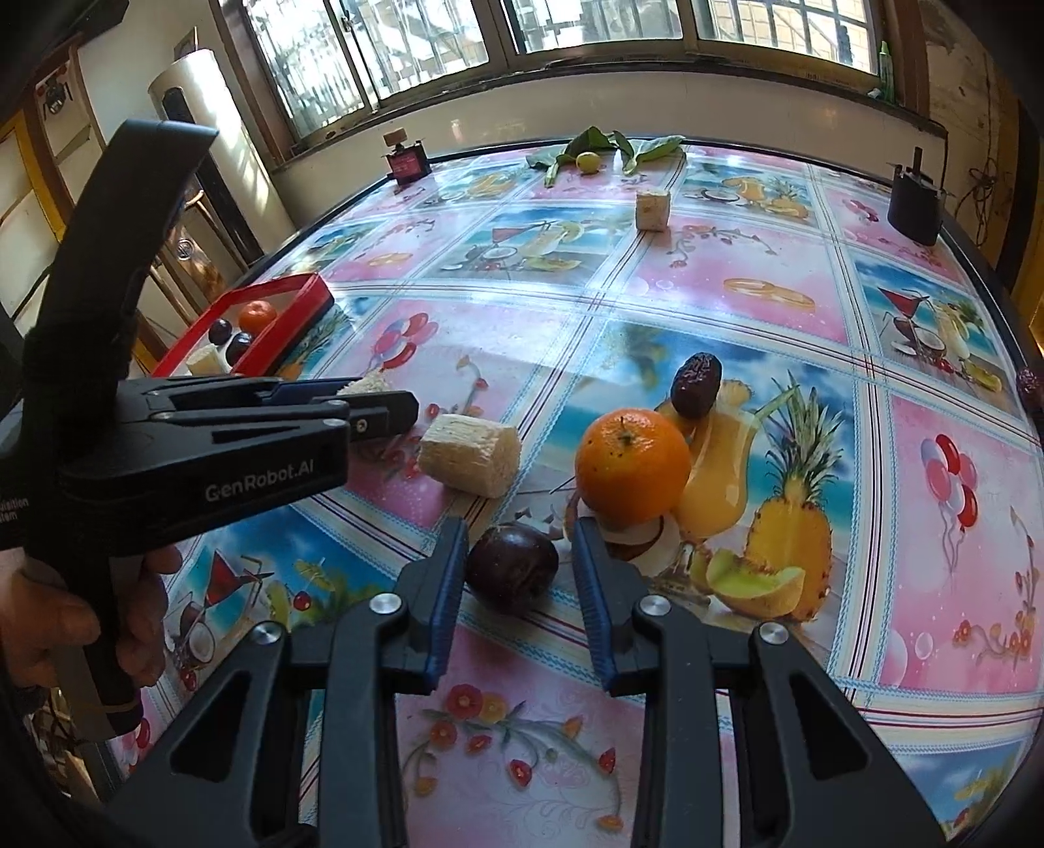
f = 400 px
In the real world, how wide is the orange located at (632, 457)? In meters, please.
0.035 m
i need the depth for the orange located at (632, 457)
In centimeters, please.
10.7 cm
